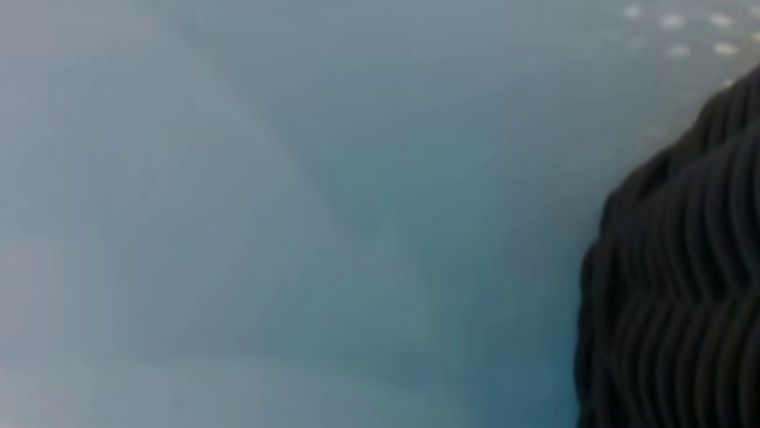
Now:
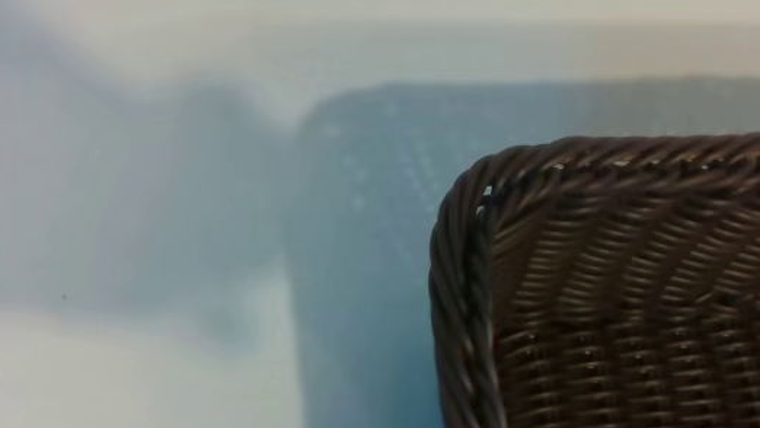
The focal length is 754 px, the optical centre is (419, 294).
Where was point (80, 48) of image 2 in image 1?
out of view
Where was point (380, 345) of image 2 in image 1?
[498, 193]
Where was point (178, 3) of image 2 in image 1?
out of view
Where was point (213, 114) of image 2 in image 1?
out of view
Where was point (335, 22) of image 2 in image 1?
out of view
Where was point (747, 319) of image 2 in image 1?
out of view
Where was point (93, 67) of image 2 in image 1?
out of view
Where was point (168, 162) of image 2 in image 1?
out of view
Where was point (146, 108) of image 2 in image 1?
out of view
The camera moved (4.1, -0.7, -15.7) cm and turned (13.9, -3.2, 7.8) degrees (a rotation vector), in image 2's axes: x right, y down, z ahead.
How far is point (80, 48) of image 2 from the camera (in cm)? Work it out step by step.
In image 1: out of view, so can't triangulate
Depth by eye ≈ 30.8 cm
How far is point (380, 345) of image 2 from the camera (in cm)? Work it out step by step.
In image 1: (498, 193)
Lens distortion: small
With the camera's turn undone = (498, 193) rotated by (-13.9, 3.2, -7.8) degrees = (538, 364)
Disparity in x = 538 - 380 = 158 px
Pixels from centre = 538 - 419 = 119 px
Depth = (focal length * move right - pixels from centre * move ahead) / disparity = (754 * 4.1 - 119 * (-15.7)) / 158 = (3091.4 - (-1868.3)) / 158 = 4959.7 / 158 = 31.4 cm
